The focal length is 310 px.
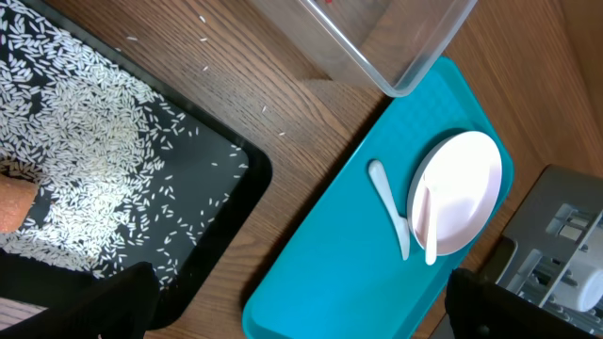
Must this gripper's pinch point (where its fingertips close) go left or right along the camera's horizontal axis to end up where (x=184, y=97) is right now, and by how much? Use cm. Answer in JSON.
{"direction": "left", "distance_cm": 9.9}

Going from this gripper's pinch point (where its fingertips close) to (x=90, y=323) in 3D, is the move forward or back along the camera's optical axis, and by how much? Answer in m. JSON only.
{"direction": "back", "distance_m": 0.029}

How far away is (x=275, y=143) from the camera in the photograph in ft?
1.033

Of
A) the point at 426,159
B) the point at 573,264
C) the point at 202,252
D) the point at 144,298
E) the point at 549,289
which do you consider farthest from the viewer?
the point at 573,264

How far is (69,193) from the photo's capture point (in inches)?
9.60

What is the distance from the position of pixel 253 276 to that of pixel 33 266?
19.6cm

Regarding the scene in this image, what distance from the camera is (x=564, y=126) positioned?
56.2 centimetres

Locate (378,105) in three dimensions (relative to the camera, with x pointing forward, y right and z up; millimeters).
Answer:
(360, 89, 76)

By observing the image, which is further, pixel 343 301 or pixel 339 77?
pixel 343 301

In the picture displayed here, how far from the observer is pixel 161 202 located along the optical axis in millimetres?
277

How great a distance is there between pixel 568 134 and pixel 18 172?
80.3 centimetres

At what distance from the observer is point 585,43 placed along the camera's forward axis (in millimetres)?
502

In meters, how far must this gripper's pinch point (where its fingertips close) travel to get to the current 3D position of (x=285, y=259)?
0.271

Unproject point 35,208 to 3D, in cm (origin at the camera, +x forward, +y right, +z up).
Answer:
(23.6, -20.9, -3.0)

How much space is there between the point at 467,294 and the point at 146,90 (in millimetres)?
259

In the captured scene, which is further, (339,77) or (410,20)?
(410,20)

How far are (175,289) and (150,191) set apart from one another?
0.101 m

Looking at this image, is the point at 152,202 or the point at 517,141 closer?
the point at 152,202

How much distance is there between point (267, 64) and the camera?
0.290 m

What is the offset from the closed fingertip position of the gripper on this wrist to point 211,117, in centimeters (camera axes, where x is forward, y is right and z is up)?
(17.7, -8.0, 8.1)

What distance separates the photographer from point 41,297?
226 millimetres

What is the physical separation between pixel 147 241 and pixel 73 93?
13.7 cm

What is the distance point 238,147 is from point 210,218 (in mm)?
76

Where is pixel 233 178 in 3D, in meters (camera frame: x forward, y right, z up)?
(0.302, -0.068, -0.008)

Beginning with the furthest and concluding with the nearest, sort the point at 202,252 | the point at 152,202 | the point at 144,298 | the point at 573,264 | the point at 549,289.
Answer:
the point at 573,264
the point at 549,289
the point at 202,252
the point at 152,202
the point at 144,298

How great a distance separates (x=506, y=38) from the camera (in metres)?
0.430

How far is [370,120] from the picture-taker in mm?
361
